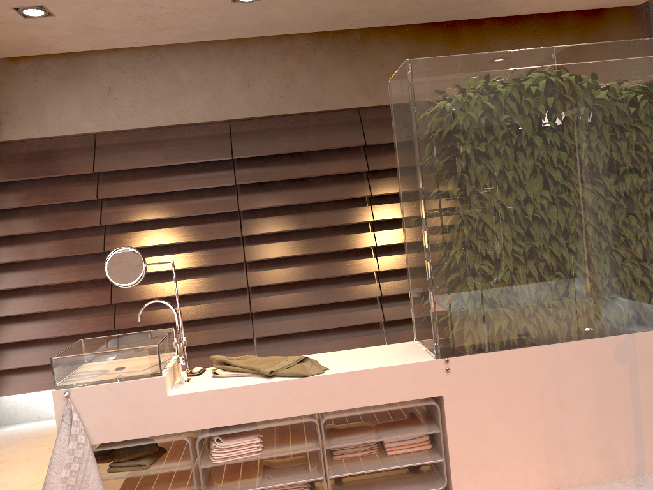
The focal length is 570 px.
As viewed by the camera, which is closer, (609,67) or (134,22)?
(609,67)

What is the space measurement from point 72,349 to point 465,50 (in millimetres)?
3441

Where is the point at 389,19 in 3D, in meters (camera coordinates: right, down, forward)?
(0.43, -1.53, 3.84)

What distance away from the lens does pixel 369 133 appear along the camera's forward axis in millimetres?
4222

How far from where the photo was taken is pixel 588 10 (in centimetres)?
436

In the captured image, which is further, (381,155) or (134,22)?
(381,155)

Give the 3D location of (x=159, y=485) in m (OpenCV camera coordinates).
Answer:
(-0.70, 1.00, 2.36)

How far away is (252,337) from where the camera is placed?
4.18m

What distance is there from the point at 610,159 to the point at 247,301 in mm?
2685

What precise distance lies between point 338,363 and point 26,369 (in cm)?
286

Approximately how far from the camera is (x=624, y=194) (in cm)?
232

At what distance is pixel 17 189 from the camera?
13.2ft

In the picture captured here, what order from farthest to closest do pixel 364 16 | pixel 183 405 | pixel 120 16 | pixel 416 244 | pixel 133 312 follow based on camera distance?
1. pixel 133 312
2. pixel 364 16
3. pixel 120 16
4. pixel 416 244
5. pixel 183 405

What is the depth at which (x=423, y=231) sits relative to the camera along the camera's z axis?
88.8 inches

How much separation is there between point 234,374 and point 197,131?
237cm

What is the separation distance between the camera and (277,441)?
2.38 metres

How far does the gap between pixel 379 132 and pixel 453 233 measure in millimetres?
2120

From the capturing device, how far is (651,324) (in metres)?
2.36

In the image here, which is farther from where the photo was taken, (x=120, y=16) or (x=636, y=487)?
(x=120, y=16)

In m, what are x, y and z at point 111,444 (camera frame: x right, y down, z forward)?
(-0.85, 0.78, 2.22)

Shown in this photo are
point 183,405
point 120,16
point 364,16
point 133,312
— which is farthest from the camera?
point 133,312

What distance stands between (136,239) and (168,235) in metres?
0.23

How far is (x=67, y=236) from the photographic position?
4.09 m
